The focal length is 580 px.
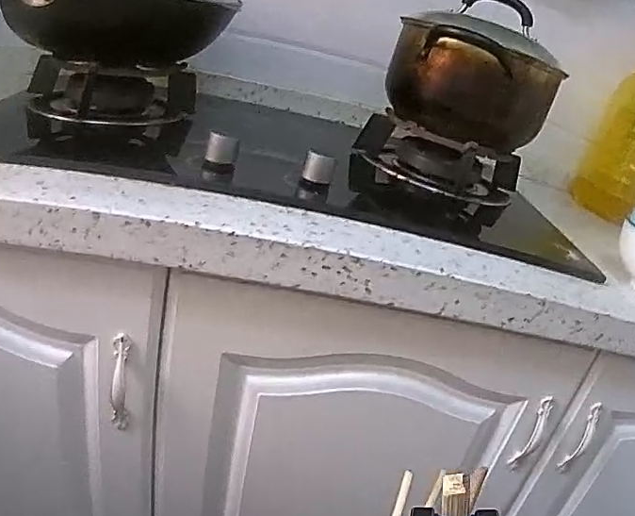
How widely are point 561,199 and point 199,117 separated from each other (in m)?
0.633

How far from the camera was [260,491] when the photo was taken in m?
0.613

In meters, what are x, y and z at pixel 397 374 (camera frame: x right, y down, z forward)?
(0.078, 0.114, 0.560)

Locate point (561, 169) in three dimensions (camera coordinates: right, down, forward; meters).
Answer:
(0.462, -0.189, 1.061)

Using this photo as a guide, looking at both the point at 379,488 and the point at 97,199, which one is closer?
the point at 97,199

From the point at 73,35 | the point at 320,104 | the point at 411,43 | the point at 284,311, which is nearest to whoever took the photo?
the point at 284,311

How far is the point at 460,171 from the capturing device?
75.1 cm

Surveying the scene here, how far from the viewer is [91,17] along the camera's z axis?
55.3 centimetres

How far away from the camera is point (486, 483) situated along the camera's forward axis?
0.635 m

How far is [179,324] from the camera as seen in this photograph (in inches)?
20.34

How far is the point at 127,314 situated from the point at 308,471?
26.3cm

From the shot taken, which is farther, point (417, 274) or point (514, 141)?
point (514, 141)

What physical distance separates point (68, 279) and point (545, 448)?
1.809 ft

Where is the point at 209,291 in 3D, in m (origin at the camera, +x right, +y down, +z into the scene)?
(-0.095, 0.027, 0.506)

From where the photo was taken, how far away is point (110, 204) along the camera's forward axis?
0.459 m

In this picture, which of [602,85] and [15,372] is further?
[602,85]

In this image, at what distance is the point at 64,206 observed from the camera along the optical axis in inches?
17.28

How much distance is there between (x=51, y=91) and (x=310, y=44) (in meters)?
0.443

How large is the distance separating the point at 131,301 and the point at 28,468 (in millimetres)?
261

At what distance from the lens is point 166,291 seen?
50.7 centimetres

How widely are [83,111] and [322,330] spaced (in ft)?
1.275

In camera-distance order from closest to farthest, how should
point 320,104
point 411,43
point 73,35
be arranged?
point 73,35 < point 411,43 < point 320,104

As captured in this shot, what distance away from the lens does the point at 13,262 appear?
473mm
